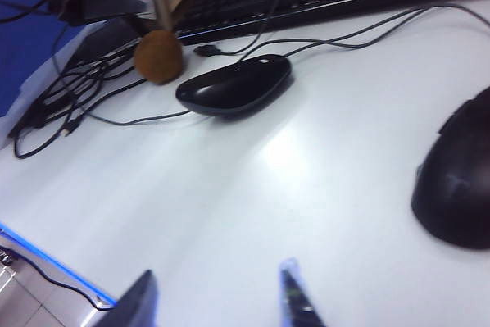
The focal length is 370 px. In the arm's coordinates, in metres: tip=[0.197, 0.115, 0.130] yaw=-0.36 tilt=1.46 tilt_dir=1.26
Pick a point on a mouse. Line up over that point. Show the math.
Mouse: at (461, 193)
Going straight down, the gripper lands: below the picture
Gap right in the picture ≈ 0.083 m
Gap up in the picture ≈ 0.078 m
Picture right, in the arm's axes = (cos(yaw), sin(yaw)) = (cos(-0.36), sin(-0.36)) = (0.936, -0.352)
Picture up, in the arm's axes = (-sin(yaw), cos(yaw)) = (0.352, 0.936)
Move = gap right × picture right + gap up × picture up = 0.083 × (0.936, -0.352) + 0.078 × (0.352, 0.936) = (0.105, 0.044) m
Target = tip + move = (0.197, 0.115) + (0.105, 0.044) = (0.302, 0.159) m
Length of the move = √(0.105² + 0.044²) = 0.114 m
Lined up before moving (within 0.02 m)? 0.114 ≥ 0.02, so no
